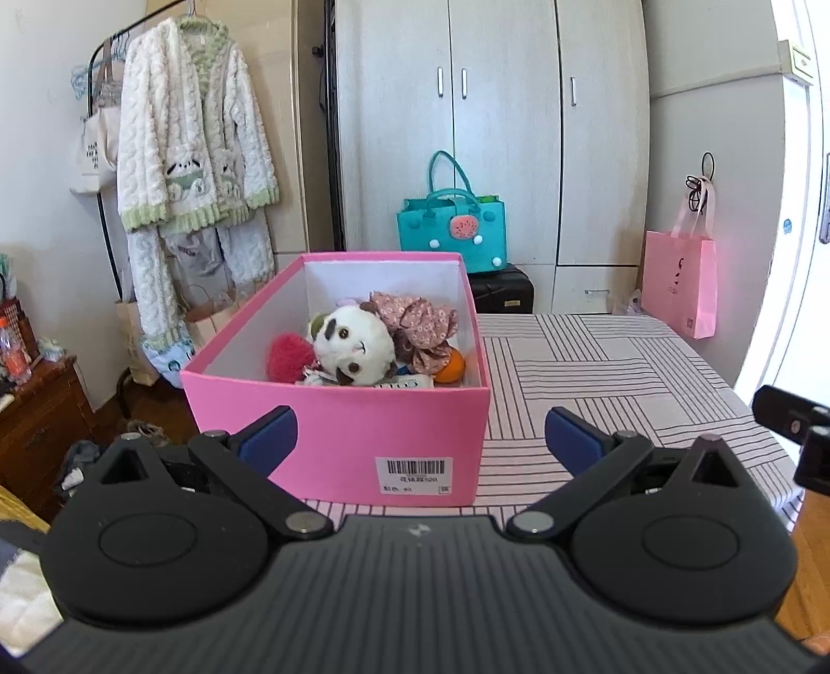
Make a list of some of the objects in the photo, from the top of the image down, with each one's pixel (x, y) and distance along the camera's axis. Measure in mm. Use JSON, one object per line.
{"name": "white wardrobe", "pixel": [543, 105], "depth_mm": 1045}
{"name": "white fleece pajamas", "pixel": [194, 154], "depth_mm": 848}
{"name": "teal felt handbag", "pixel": [468, 224], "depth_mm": 1016}
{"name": "pink paper bag", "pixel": [680, 283], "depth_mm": 896}
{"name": "black suitcase", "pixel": [509, 290], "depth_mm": 1075}
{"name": "panda plush toy", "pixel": [351, 343], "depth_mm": 332}
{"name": "red fluffy ball", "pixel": [289, 353], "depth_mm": 380}
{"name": "orange ball", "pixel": [454, 370], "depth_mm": 384}
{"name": "pink box", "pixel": [423, 448], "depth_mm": 232}

